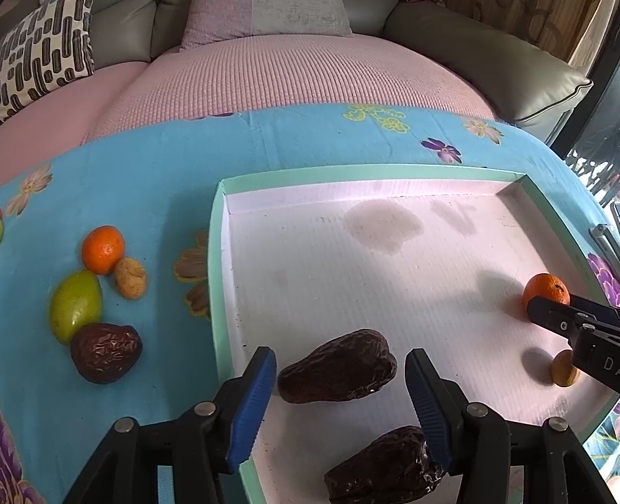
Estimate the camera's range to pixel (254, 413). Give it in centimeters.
8.1 centimeters.
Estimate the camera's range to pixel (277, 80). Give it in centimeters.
36.5 centimeters.
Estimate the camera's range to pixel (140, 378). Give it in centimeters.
13.3 centimeters.
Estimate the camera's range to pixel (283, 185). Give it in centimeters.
19.4 centimeters.
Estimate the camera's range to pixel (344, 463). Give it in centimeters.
10.2 centimeters.
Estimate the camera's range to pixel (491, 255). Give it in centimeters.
19.8 centimeters.
